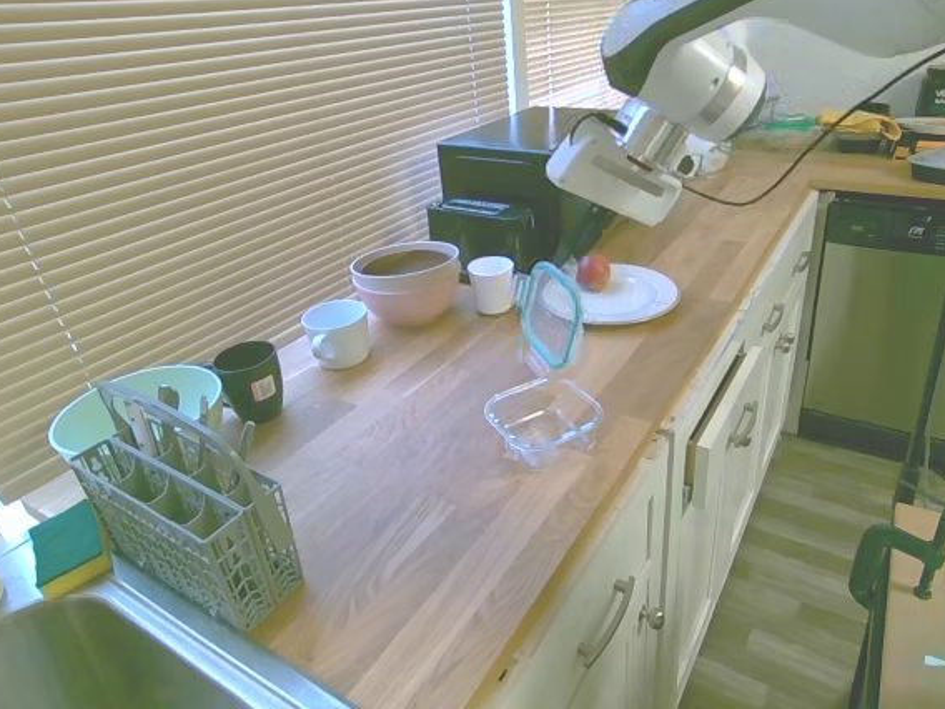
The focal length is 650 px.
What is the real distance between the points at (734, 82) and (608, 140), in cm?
15.6
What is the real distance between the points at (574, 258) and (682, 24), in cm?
34.2
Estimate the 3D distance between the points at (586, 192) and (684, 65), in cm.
19.5
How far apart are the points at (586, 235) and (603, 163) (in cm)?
10.1
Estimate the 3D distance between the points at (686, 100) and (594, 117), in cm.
11.9
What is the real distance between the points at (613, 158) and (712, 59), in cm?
16.9
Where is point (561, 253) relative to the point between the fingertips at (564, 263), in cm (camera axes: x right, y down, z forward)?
-0.5, -1.3, -0.6
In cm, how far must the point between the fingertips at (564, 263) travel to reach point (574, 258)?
1.8
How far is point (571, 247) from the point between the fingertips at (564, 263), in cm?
3.0
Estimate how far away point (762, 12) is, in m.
0.526
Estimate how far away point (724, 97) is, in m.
0.651
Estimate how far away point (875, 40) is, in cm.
49.5
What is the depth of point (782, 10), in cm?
51.4
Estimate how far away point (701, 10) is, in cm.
55.3
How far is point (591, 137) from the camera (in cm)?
73.8
